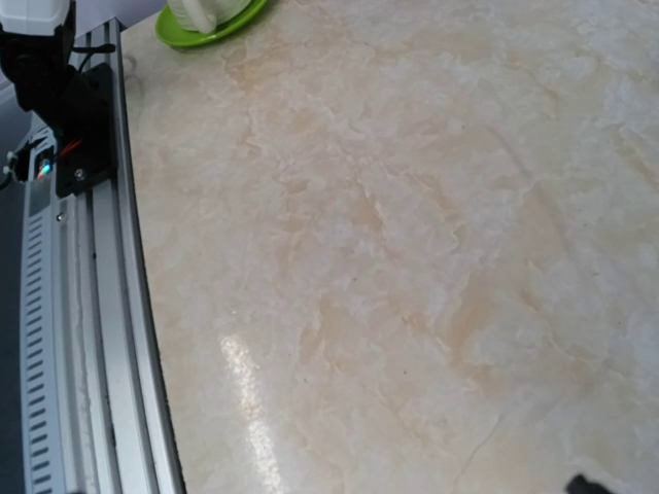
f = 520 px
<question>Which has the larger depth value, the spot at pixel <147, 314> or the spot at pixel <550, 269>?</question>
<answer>The spot at pixel <147, 314></answer>
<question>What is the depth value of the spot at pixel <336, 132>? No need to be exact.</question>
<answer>Around 435 mm</answer>
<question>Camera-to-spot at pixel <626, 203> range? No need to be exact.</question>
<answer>Around 329 mm</answer>
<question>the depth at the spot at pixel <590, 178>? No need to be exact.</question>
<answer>Around 346 mm</answer>
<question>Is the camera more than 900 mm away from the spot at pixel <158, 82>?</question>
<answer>No</answer>
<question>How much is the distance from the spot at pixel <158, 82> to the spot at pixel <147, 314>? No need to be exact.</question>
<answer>Around 284 mm</answer>
